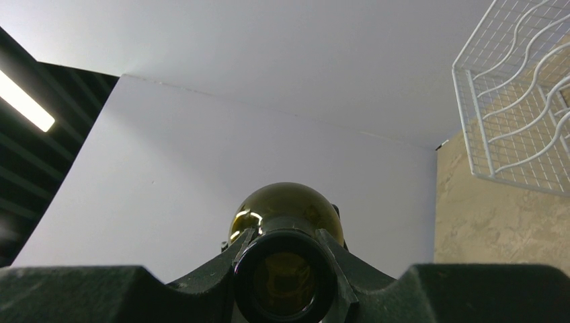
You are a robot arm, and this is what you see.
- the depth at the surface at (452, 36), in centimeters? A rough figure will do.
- Maybe 48 cm.
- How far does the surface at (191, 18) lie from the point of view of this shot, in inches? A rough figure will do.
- 23 in.
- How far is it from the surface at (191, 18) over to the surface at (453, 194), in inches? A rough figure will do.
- approx 26 in
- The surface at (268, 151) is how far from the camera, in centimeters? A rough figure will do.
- Roughly 77 cm from the viewpoint.
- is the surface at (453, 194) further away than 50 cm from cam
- Yes.
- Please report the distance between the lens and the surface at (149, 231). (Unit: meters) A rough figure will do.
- The camera is 0.68 m from the surface at (149, 231).
